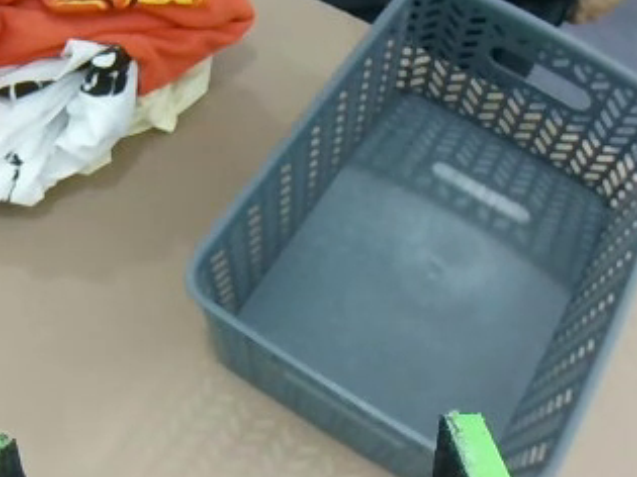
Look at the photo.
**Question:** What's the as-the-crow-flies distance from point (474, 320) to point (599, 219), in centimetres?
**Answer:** About 14.5 cm, straight-line.

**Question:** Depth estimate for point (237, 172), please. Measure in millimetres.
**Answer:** Estimated at 561 mm.

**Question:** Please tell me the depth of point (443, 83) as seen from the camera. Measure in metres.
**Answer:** Maybe 0.582 m.

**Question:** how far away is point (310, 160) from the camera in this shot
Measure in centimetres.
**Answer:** 48.1 cm.

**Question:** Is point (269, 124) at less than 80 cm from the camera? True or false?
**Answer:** true

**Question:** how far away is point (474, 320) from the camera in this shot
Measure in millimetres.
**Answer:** About 518 mm.

